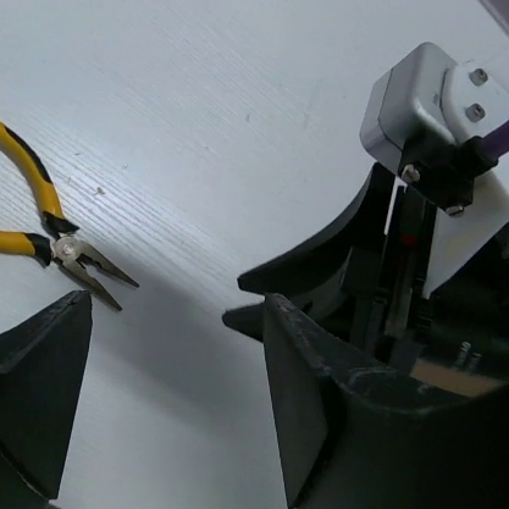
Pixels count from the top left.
| the pliers offset left or right of the fingertips | Left by 8.3 cm |
| the pliers along-axis offset from fingertips | 13.5 cm |
